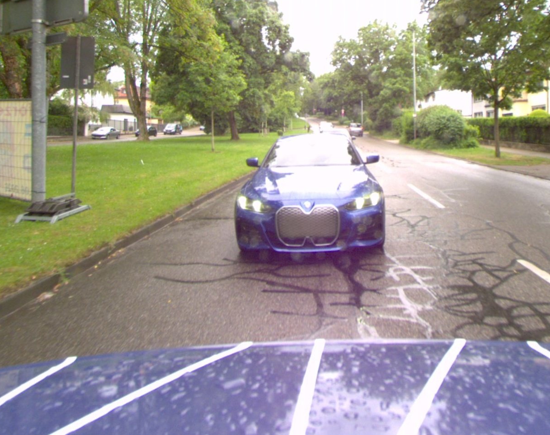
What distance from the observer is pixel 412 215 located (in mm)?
7546

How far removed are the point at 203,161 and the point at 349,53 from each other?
33.6 m

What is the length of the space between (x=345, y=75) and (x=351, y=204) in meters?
44.9

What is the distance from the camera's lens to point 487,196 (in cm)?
934

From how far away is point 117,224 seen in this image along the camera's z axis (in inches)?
284

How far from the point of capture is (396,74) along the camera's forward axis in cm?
4004

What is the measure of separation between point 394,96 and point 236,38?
18070mm

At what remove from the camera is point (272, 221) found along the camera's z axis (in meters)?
4.63

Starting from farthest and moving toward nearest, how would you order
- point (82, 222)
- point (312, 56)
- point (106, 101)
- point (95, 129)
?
point (106, 101) → point (95, 129) → point (312, 56) → point (82, 222)

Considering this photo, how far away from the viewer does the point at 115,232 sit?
6.82 meters

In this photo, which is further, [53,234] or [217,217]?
[217,217]

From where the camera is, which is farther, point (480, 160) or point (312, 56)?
point (312, 56)

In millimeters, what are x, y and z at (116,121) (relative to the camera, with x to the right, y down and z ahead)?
(-24600, -15450, 67590)

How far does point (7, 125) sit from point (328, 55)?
46.2 meters

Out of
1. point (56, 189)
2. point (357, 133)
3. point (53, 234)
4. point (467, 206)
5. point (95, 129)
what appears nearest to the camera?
point (53, 234)

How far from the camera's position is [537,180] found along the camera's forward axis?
38.7 ft

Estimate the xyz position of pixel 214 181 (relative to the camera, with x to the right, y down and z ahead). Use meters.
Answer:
(-1.59, -1.05, 11.84)

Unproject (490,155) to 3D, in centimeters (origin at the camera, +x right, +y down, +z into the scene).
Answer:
(1083, -301, 1945)

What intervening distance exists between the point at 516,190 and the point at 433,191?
7.55 ft

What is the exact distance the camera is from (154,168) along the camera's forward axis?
48.7 ft

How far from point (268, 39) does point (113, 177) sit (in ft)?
85.2

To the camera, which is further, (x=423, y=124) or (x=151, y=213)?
(x=423, y=124)

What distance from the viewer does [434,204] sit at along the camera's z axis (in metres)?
8.44
